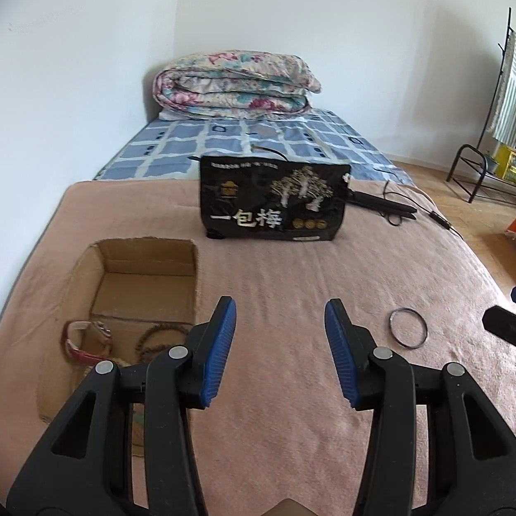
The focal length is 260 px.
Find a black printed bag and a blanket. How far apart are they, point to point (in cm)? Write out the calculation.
Black printed bag: at (275, 202), depth ≈ 40.1 cm
Blanket: at (277, 277), depth ≈ 37.9 cm
Gap across the image ≈ 11.5 cm
Depth gap = 40.1 − 37.9 = 2.2 cm
Straight-line distance = √(gap across the image² + depth gap²) = √(11.5² + 2.2²) = 11.7 cm
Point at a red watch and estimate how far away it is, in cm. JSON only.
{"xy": [79, 344], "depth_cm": 22.8}
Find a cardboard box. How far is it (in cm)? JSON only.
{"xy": [145, 251], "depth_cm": 32.1}
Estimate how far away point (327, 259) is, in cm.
42.1
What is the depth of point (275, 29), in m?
1.140
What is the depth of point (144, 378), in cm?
6.8
